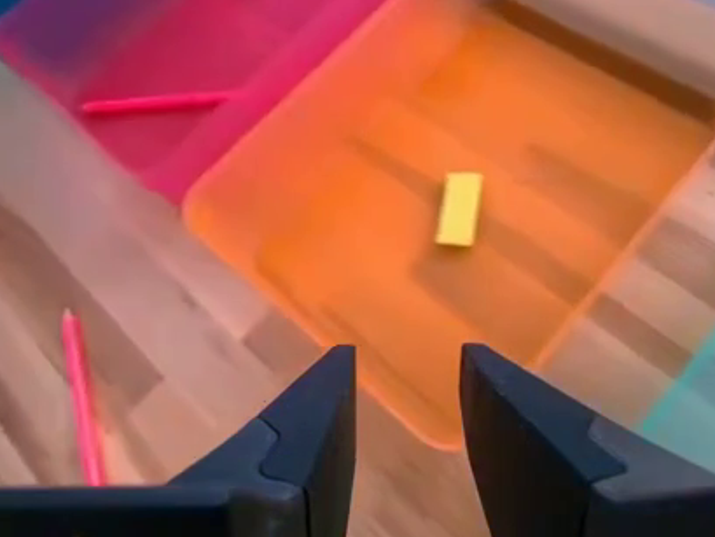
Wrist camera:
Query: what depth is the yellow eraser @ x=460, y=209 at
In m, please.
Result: 0.324 m.
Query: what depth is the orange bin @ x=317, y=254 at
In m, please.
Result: 0.338 m.
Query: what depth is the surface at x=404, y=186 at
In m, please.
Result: 0.345 m.
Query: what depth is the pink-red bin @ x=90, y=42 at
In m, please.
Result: 0.425 m.
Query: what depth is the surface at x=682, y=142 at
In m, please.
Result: 0.324 m.
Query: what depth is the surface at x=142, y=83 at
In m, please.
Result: 0.414 m.
